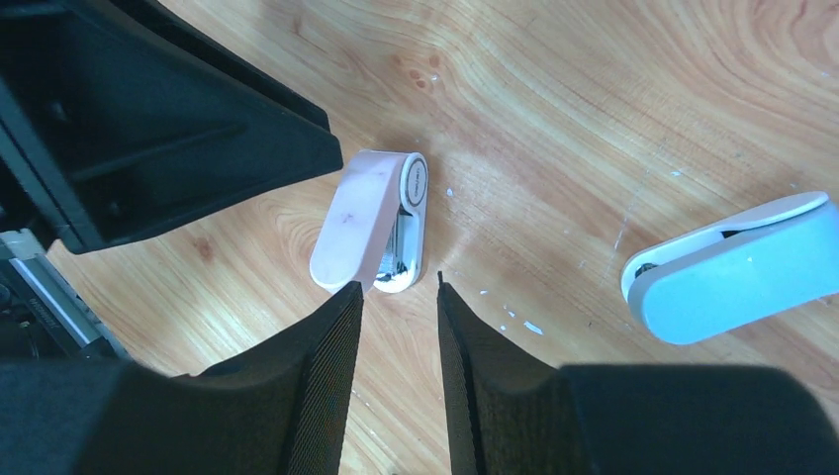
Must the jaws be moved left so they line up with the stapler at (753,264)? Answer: no
